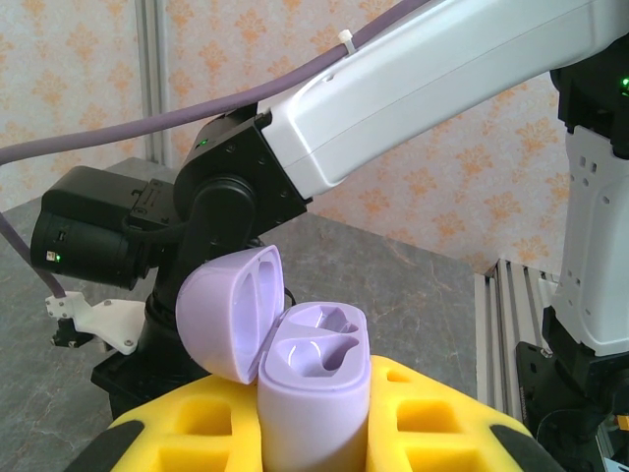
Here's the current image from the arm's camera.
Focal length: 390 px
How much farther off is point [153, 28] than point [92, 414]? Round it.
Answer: 14in
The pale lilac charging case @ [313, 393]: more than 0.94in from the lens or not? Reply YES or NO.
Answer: YES
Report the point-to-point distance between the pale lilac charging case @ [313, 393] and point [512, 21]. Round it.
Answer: 8in
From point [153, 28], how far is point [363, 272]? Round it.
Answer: 23in
